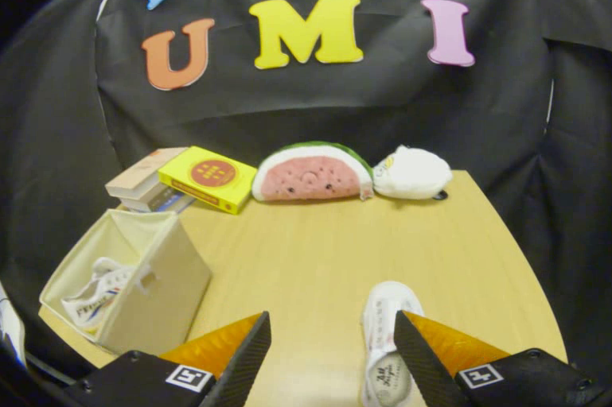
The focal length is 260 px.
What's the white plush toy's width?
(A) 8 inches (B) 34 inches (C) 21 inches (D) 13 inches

A

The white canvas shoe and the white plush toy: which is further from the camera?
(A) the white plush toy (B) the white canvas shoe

A

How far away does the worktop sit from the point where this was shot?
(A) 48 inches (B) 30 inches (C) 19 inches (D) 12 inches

C

